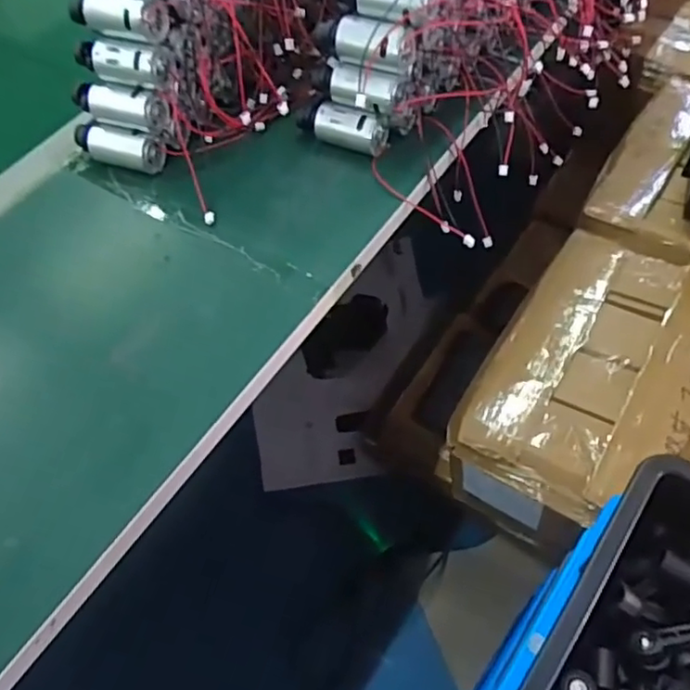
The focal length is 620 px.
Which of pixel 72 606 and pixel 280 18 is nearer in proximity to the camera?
pixel 72 606

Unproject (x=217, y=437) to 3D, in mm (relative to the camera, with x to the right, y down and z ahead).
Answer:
(-88, 64, 432)

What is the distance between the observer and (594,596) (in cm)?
36.9

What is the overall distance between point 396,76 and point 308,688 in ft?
2.949

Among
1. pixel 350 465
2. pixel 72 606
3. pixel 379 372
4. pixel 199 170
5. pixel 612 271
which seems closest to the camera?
pixel 72 606

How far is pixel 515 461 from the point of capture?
0.664m

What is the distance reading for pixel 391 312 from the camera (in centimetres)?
138.4

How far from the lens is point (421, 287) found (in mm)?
1413

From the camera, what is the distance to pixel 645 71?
1008 millimetres

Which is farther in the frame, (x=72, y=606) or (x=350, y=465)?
(x=350, y=465)

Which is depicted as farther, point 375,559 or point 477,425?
point 375,559

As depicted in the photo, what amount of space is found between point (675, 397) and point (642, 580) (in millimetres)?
327

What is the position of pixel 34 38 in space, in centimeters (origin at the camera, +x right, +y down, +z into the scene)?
(-47.3, -46.8, 95.2)

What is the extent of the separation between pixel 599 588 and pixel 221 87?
0.520 meters

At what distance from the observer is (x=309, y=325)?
47.3 cm

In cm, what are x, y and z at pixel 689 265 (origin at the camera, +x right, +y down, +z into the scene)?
(41.7, -9.6, 74.4)

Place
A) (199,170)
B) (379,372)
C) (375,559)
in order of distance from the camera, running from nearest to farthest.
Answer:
(199,170) → (375,559) → (379,372)

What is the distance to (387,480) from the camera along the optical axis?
1104 mm

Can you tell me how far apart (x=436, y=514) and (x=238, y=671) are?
1.345 ft

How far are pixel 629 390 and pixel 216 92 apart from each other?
1.754 feet

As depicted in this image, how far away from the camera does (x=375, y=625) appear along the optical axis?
1033 mm

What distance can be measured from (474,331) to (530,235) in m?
0.240

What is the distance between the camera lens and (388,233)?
1.703 feet
